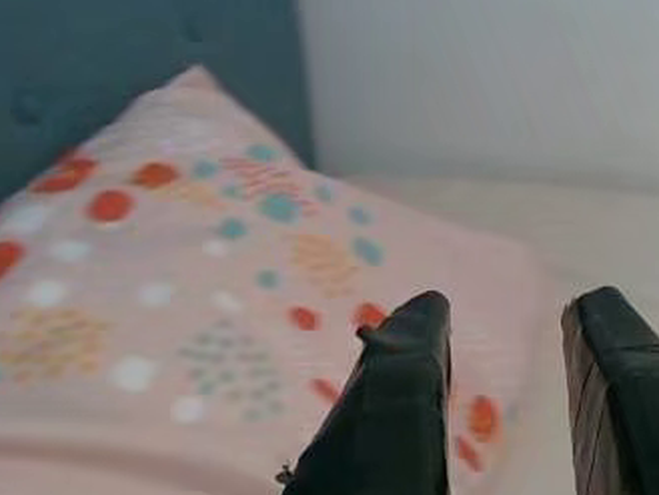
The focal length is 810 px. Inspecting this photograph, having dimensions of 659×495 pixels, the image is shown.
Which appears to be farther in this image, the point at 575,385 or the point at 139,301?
the point at 139,301

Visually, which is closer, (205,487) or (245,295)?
(205,487)

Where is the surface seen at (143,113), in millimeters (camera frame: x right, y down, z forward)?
(-138, -100, 624)

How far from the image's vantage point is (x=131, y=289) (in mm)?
463

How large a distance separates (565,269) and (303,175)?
28.8cm

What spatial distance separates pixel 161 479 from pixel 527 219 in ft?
1.773

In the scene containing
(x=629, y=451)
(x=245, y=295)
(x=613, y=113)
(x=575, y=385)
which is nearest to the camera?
(x=629, y=451)

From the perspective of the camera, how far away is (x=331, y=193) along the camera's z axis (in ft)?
1.994

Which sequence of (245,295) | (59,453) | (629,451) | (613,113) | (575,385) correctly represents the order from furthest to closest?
(613,113) → (245,295) → (59,453) → (575,385) → (629,451)

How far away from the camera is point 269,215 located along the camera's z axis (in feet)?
1.789

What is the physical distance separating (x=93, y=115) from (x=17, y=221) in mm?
149

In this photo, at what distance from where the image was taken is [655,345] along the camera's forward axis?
0.278 ft

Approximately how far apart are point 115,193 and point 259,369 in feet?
0.520

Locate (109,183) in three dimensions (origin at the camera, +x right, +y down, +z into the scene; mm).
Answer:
(-139, -41, 534)

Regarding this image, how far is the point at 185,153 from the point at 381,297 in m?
0.168

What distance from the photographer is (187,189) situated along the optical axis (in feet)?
1.777

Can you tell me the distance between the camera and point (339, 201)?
1.988ft

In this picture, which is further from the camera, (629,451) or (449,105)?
(449,105)

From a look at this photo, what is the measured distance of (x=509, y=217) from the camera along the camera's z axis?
2.732ft

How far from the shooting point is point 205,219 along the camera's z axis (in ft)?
1.712

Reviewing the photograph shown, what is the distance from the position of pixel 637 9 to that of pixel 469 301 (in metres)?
0.383

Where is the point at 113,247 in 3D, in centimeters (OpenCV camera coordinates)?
(-12.4, 0.0, 48.7)

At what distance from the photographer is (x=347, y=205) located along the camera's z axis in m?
0.610
